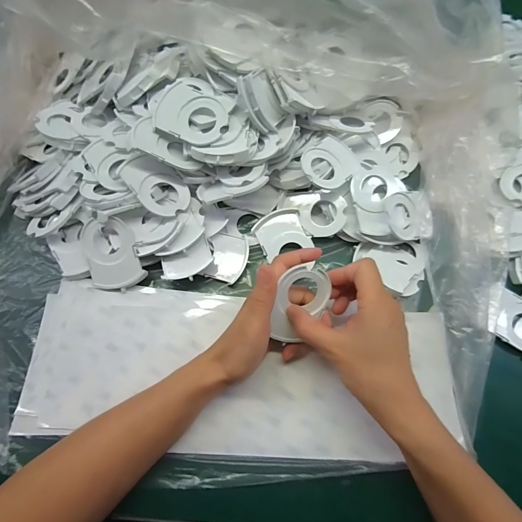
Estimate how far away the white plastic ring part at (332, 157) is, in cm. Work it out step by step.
Edge pixels: (310, 181), (349, 148)
Physical size ~ 5.7 cm
Size in pixels = sqrt((349 - 310)**2 + (181 - 148)**2) = 51 px
Focal length ~ 310 px
Distance = focal length * physical size / size in pixels = 310 * 5.7 / 51 = 34.6 cm
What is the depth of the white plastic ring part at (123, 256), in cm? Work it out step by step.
Edge pixels: (93, 218), (118, 289)
Physical size ~ 8.1 cm
Size in pixels = sqrt((118 - 93)**2 + (289 - 218)**2) = 75 px
Distance = focal length * physical size / size in pixels = 310 * 8.1 / 75 = 33.5 cm
